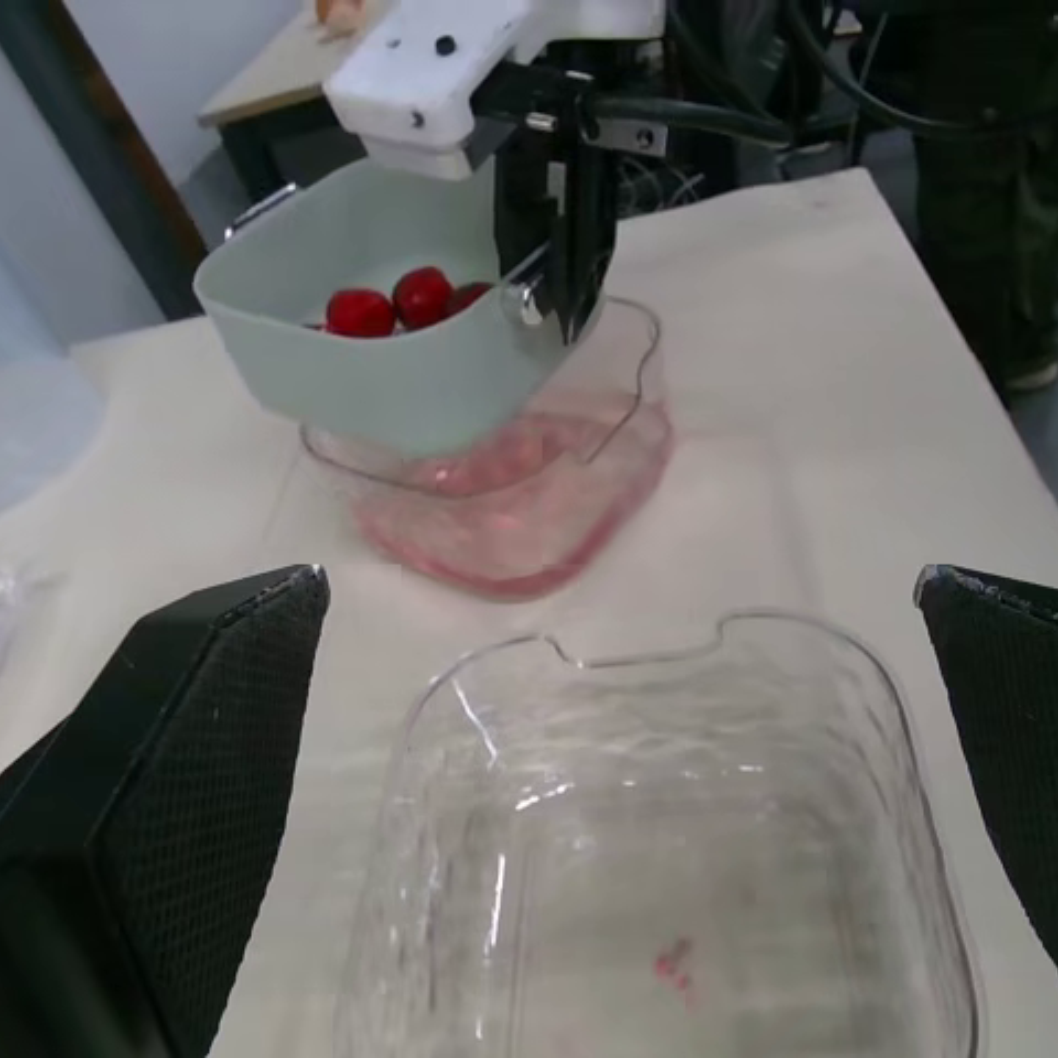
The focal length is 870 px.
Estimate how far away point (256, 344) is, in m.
0.324
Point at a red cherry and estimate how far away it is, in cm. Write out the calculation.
Pixel: (422, 292)
Opposite edges: (398, 310), (449, 284)
Size in the image = √((449 − 398)² + (310 − 284)²) = 57 px
Physical size ≈ 2.4 cm
Distance = focal length × physical size / size in the image = 870 × 2.4 / 57 = 36.6 cm
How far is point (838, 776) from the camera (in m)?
0.304
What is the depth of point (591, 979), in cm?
27.5
